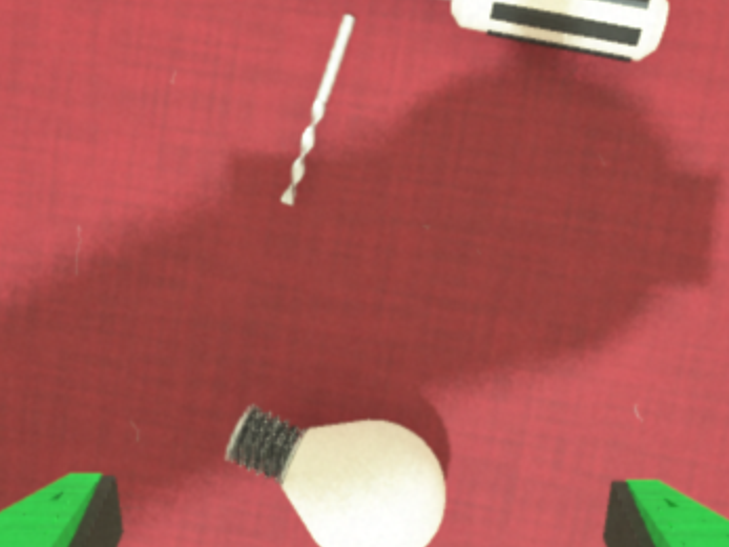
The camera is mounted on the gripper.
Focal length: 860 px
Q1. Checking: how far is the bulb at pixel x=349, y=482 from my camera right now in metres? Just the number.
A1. 0.208

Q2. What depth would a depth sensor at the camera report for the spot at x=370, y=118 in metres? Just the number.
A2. 0.238

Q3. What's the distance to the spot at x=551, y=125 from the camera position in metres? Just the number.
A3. 0.232

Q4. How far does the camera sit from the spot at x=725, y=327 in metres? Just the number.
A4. 0.229

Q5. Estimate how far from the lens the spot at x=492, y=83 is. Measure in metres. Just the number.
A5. 0.234

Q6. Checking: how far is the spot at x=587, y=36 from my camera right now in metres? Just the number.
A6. 0.215

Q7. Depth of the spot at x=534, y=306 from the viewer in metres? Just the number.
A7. 0.235

